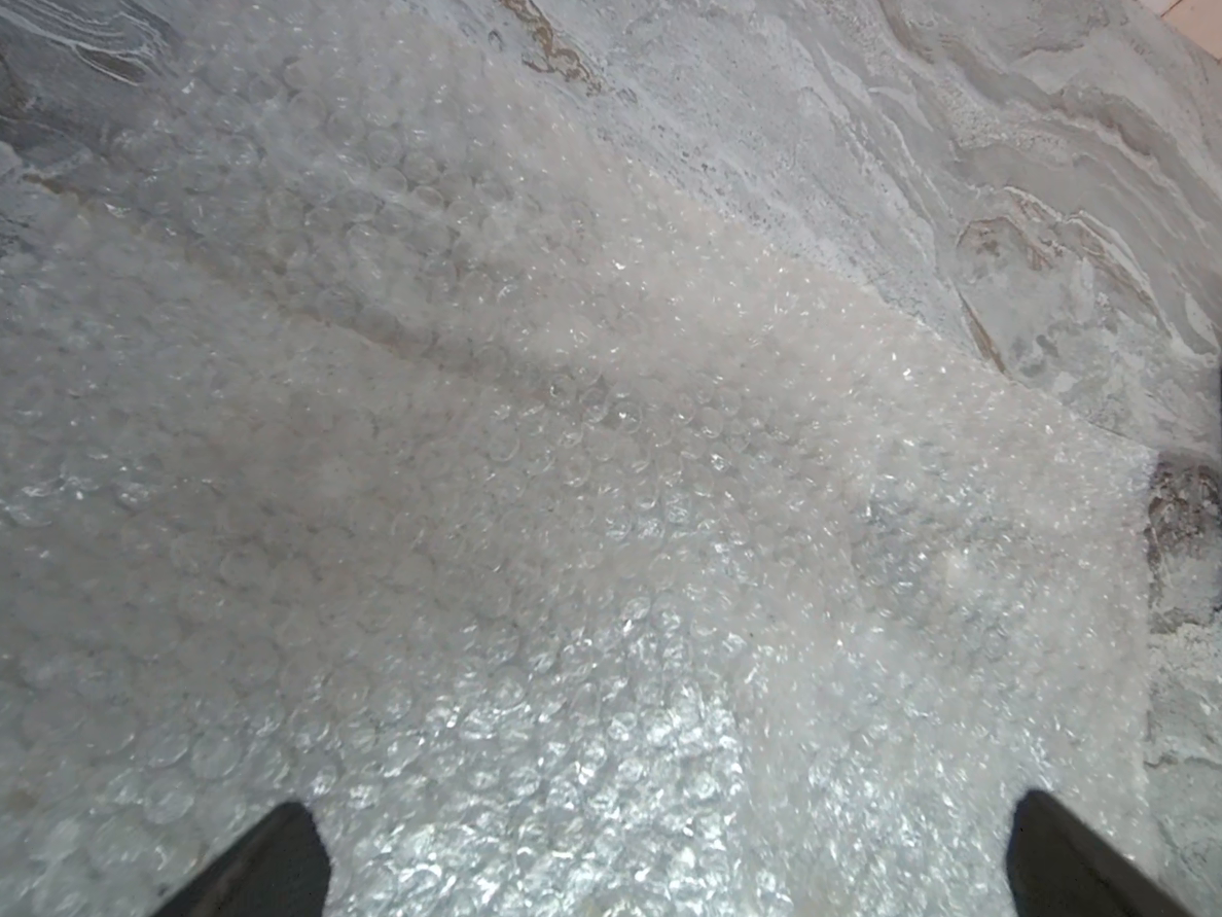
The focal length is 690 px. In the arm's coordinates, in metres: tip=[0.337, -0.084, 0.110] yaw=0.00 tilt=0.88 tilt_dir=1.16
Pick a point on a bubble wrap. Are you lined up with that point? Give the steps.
Bubble wrap: at (510, 491)
Spot straight below the gripper: (503, 760)
Gap right in the image ≈ -0.003 m
Gap up in the image ≈ 0.066 m
Image right, in the arm's axes = (cos(yaw), sin(yaw)) = (cos(0.00), sin(0.00)) = (1.000, 0.000)
Image up, in the arm's axes = (-sin(yaw), cos(yaw)) = (0.000, 1.000)
Move = gap right × image right + gap up × image up = -0.003 × (1.000, 0.000) + 0.066 × (0.000, 1.000) = (-0.003, 0.066) m
Goal = tip + move = (0.337, -0.084) + (-0.003, 0.066) = (0.334, -0.018) m
Distance to move = √((-0.003)² + 0.066²) = 0.066 m
Lined up (within 0.02 m)? 0.066 ≥ 0.02, so no
